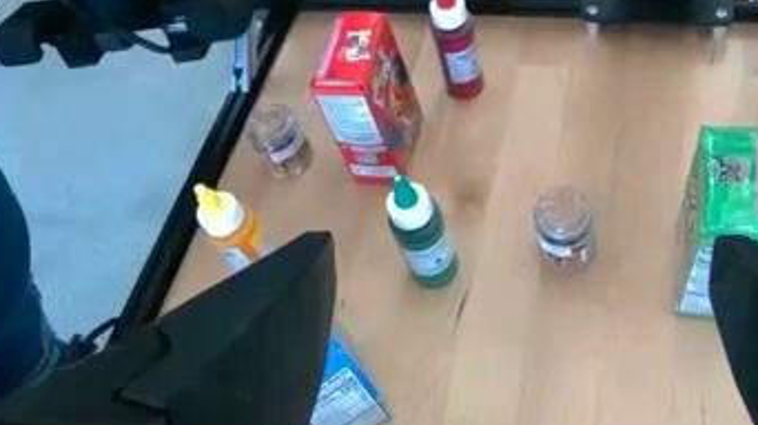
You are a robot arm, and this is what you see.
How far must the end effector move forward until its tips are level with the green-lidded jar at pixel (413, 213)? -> around 0.312 metres
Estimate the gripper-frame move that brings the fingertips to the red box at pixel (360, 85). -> left by 0.080 metres, then down by 0.077 metres, then forward by 0.372 metres
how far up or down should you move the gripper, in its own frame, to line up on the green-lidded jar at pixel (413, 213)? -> down by 0.143 metres
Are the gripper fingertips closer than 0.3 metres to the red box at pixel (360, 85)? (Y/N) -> N
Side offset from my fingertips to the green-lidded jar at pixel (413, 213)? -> left by 0.042 metres
